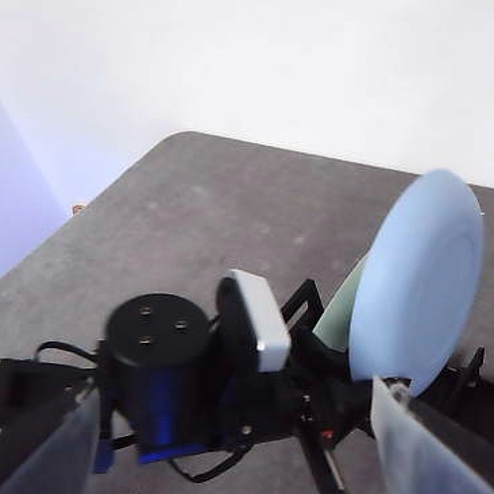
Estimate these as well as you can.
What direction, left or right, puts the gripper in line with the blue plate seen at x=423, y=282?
Hmm, right.

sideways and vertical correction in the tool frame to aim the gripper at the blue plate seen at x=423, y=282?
Move 11.9 centimeters to the right and 7.7 centimeters down.

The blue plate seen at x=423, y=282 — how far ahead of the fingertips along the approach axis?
About 26.3 centimeters.

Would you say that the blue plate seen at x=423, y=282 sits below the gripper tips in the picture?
No.

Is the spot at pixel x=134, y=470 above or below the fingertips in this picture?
The spot at pixel x=134, y=470 appears below the fingertips in the picture.

